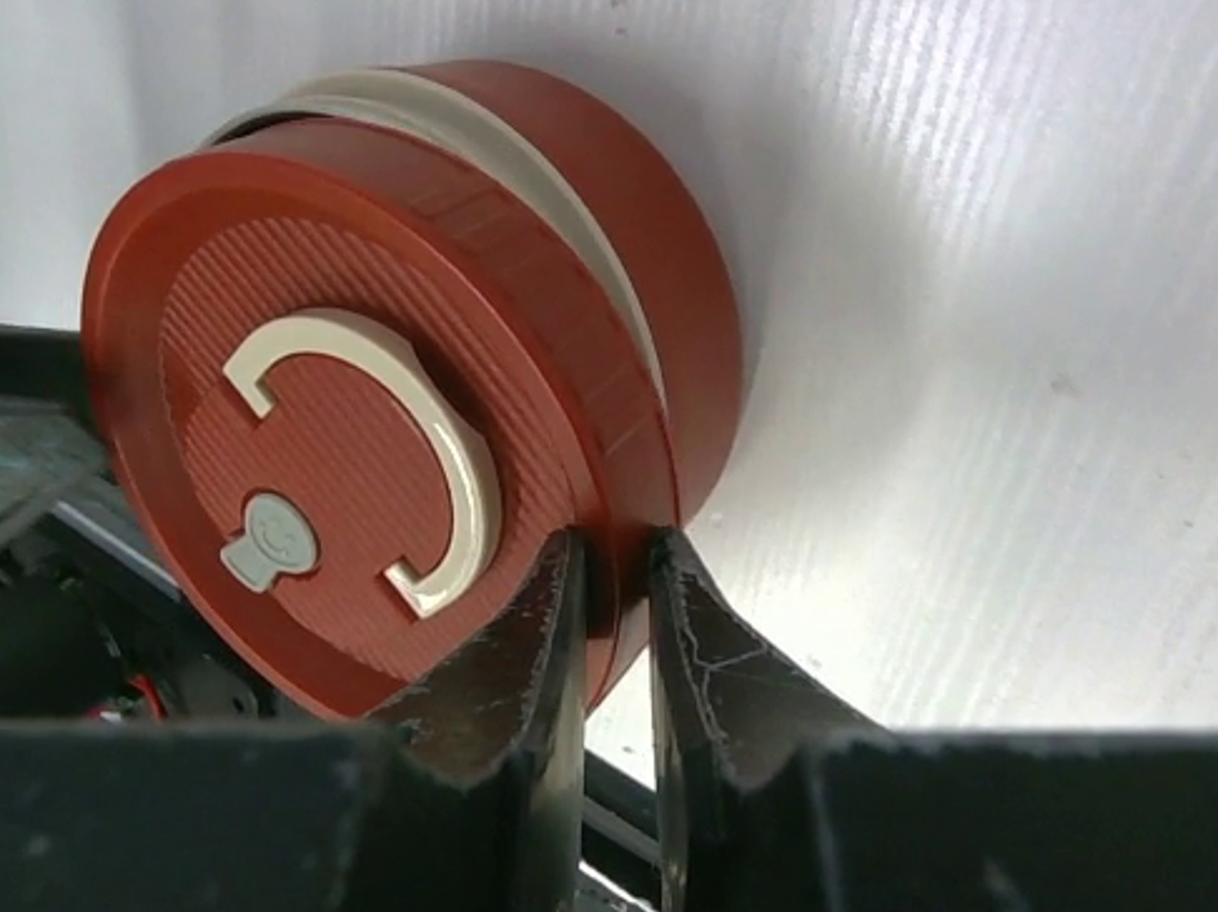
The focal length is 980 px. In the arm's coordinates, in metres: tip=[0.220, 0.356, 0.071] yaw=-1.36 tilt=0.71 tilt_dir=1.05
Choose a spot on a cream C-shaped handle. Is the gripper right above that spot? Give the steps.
Cream C-shaped handle: at (349, 339)
Where the gripper would land: (709, 468)
Error right in the image ~ -0.037 m
Error up in the image ~ 0.031 m
Image right, in the arm's axes = (cos(yaw), sin(yaw)) = (cos(-1.36), sin(-1.36)) = (0.209, -0.978)
Image up, in the arm's axes = (-sin(yaw), cos(yaw)) = (0.978, 0.209)
Move = error right * image right + error up * image up = -0.037 * (0.209, -0.978) + 0.031 * (0.978, 0.209) = (0.023, 0.043) m
New position = tip + move = (0.220, 0.356) + (0.023, 0.043) = (0.243, 0.399) m
Length of the move = sqrt(0.023**2 + 0.043**2) = 0.049 m
Lined up (within 0.02 m)? 0.049 >= 0.02, so no
